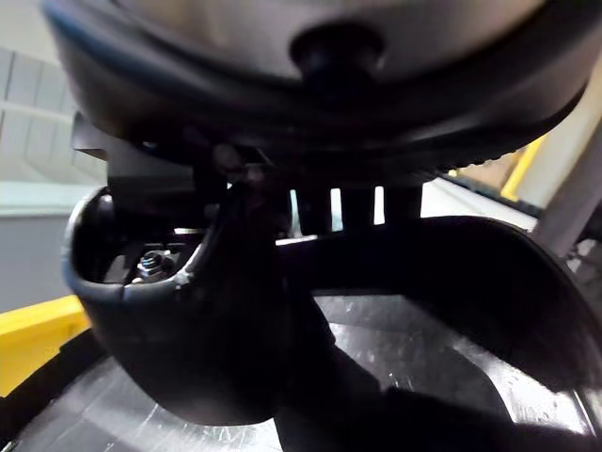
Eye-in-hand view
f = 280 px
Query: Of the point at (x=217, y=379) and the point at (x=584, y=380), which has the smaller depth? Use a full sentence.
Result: For the point at (x=217, y=379) versus the point at (x=584, y=380), closer to the camera is the point at (x=217, y=379).
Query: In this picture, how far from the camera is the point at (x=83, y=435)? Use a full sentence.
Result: The z-distance from the camera to the point at (x=83, y=435) is 15.5 cm.
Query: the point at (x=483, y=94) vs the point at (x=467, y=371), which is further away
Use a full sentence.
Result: Depth comparison of the point at (x=483, y=94) and the point at (x=467, y=371): the farther is the point at (x=467, y=371).
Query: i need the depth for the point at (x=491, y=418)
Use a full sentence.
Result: In camera coordinates, the point at (x=491, y=418) has a depth of 9.9 cm.
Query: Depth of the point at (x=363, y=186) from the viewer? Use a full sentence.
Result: The point at (x=363, y=186) has a depth from the camera of 7.6 cm.
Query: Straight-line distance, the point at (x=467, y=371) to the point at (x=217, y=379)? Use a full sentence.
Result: The segment joining the point at (x=467, y=371) and the point at (x=217, y=379) has a length of 10.2 cm.
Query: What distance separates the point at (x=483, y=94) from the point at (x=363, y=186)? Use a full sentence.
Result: The distance of the point at (x=483, y=94) from the point at (x=363, y=186) is about 3.2 cm.
